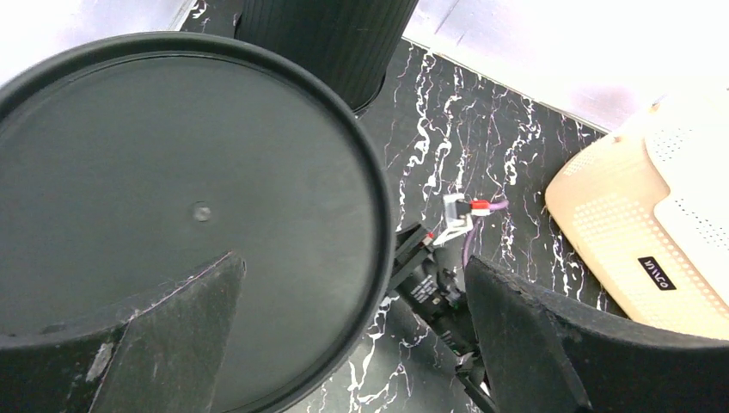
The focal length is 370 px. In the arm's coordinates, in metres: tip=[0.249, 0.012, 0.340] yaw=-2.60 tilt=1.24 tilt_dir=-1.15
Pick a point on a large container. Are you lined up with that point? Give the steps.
Large container: pixel (338, 36)
Where the gripper would land, going straight down: (265, 313)
Offset right in the picture ≈ 0.037 m
Offset up in the picture ≈ 0.289 m
Picture right, in the arm's axes = (cos(yaw), sin(yaw)) = (cos(-2.60), sin(-2.60)) = (-0.857, -0.516)
Picture up, in the arm's axes = (-sin(yaw), cos(yaw)) = (0.516, -0.857)
Move = offset right · picture right + offset up · picture up = 0.037 · (-0.857, -0.516) + 0.289 · (0.516, -0.857) = (0.117, -0.267) m
Target = tip + move = (0.249, 0.012) + (0.117, -0.267) = (0.366, -0.255) m
Length of the move = √(0.117² + (-0.267)²) = 0.292 m
Lined up (within 0.02 m)? 0.292 ≥ 0.02, so no
